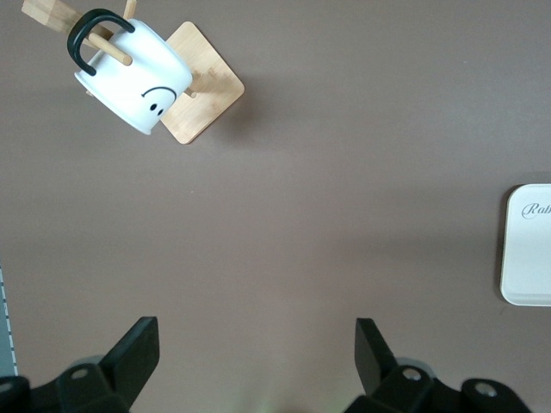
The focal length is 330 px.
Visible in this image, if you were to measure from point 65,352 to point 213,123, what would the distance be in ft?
2.012

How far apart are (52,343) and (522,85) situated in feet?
3.505

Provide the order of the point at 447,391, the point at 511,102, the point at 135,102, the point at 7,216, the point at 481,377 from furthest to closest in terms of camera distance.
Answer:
the point at 7,216, the point at 481,377, the point at 511,102, the point at 135,102, the point at 447,391

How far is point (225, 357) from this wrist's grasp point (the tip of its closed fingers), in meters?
0.599

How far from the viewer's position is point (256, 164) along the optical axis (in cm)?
62.8

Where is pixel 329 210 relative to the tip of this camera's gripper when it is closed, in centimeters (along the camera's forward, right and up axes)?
(46.1, 10.6, 6.2)

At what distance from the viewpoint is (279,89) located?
601 millimetres

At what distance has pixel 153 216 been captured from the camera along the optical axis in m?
0.670

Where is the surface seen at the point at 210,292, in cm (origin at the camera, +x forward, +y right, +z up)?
(68.0, -13.8, -16.7)

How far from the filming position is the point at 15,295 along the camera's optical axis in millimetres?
738

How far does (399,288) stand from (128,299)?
55.6cm

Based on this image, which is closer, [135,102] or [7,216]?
[135,102]

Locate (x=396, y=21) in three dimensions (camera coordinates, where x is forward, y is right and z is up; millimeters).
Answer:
(561, 200, 319)

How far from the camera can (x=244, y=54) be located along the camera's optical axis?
599mm

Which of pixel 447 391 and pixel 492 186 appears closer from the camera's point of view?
pixel 447 391

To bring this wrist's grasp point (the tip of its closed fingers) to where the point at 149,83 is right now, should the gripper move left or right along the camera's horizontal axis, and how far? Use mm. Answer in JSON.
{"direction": "left", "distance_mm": 120}

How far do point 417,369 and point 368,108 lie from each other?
54.5 cm

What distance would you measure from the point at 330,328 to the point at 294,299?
0.090m

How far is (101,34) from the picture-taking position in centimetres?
32.1

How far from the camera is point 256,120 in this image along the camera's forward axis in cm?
61.5

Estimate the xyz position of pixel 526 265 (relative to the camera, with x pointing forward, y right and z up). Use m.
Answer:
(0.593, 0.445, -0.099)

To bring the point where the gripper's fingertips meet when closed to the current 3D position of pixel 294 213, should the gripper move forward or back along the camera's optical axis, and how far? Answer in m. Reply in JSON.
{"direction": "forward", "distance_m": 0.470}

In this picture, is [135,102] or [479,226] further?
[479,226]

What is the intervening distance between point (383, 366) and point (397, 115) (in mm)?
547

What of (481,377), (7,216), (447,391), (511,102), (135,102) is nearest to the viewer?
(447,391)

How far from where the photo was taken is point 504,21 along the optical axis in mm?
542

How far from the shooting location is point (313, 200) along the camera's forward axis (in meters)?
0.626
